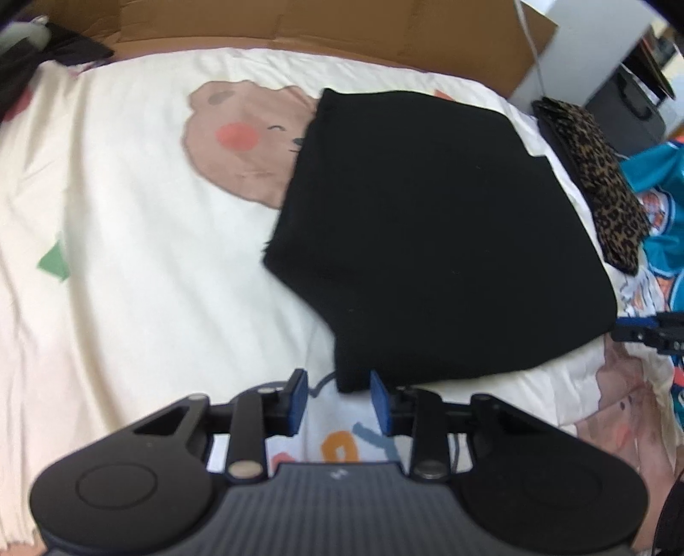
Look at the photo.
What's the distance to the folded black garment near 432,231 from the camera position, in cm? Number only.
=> 22.1
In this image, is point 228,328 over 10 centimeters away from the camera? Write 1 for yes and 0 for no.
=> 1
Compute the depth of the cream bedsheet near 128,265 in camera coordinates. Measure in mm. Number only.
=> 173
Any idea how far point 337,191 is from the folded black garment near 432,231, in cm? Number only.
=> 7.5
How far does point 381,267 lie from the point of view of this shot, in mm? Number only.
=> 204
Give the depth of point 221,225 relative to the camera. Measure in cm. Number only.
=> 20.6
